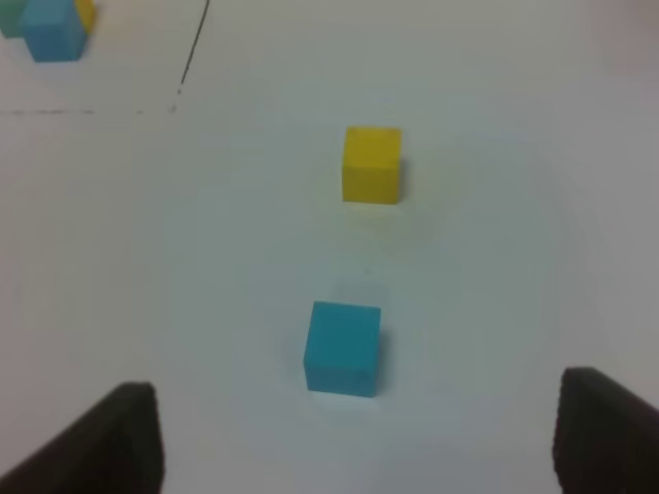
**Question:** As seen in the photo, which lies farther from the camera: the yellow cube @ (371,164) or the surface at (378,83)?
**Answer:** The surface at (378,83)

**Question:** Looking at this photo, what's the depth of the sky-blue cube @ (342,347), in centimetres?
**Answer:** Roughly 34.1 centimetres

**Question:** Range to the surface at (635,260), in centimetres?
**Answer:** Roughly 41.9 centimetres

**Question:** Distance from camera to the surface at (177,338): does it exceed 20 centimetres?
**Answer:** Yes

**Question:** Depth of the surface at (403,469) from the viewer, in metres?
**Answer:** Roughly 0.337 metres

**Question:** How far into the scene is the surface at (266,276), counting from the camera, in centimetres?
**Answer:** Roughly 41.8 centimetres

